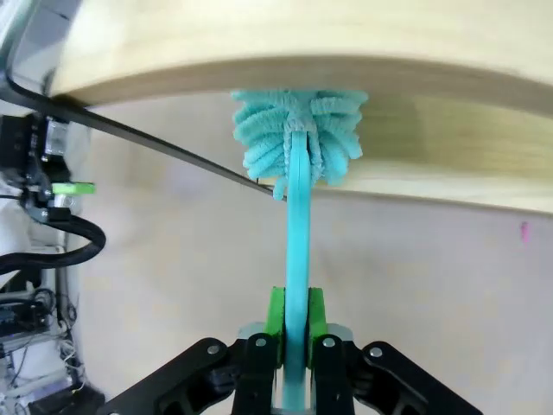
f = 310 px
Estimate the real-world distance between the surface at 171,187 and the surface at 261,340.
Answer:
38cm
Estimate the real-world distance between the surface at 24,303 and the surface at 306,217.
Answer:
198cm
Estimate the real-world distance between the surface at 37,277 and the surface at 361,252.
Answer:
193cm
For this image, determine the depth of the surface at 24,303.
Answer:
134cm
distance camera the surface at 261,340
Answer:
11cm
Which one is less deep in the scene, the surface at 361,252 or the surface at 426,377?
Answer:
the surface at 426,377
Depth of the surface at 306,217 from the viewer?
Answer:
12cm
